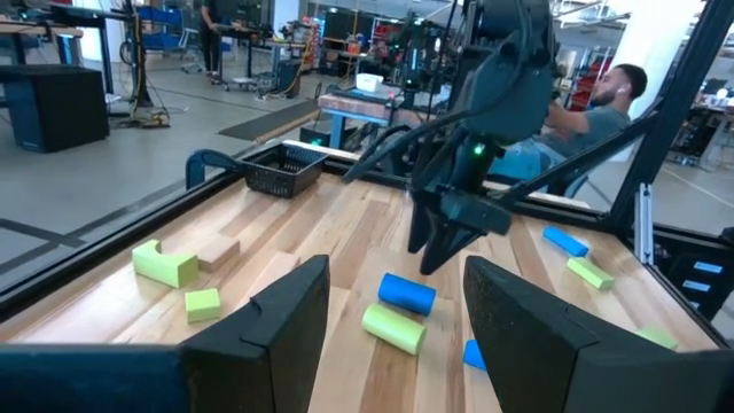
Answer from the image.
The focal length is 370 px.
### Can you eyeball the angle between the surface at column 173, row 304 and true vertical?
About 90°

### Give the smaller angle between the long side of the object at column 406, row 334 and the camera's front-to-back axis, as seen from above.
About 61°

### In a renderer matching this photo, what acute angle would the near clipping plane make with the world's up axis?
About 23°

